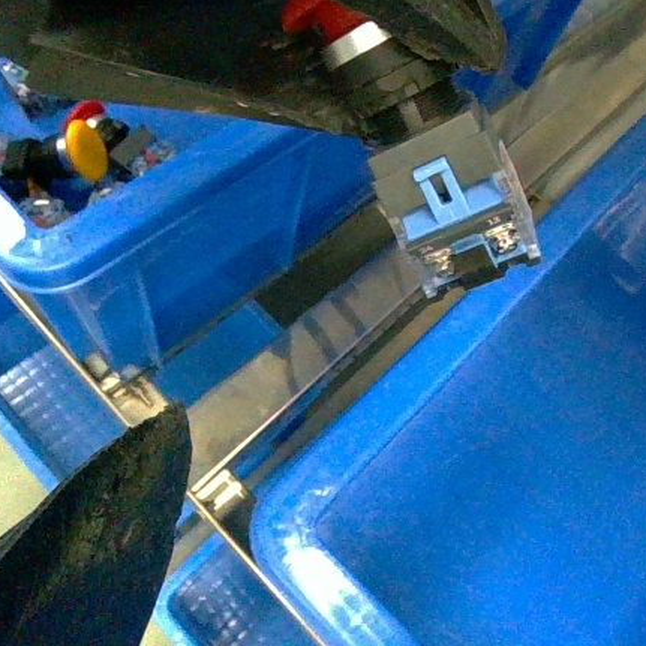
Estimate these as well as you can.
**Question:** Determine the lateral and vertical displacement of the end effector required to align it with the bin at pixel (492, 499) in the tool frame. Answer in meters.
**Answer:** It's 0.061 meters right and 0.223 meters down.

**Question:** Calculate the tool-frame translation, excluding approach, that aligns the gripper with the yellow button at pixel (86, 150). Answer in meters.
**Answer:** Move 0.198 meters left and 0.042 meters down.

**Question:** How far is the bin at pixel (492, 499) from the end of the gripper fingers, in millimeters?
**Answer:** It's 291 millimeters.

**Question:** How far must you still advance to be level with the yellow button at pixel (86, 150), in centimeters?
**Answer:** That'd be 30.1 centimeters.

